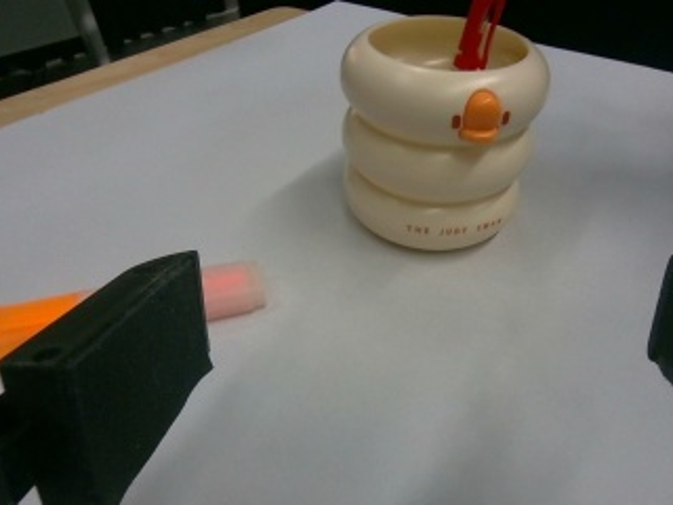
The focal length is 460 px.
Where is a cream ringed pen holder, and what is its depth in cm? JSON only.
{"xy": [436, 129], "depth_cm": 19.9}
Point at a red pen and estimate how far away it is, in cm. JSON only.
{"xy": [470, 47], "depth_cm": 22.8}
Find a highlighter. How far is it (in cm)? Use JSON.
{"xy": [234, 297], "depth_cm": 21.3}
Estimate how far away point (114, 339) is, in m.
0.063
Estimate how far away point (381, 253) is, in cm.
25.4
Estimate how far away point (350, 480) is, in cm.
16.5
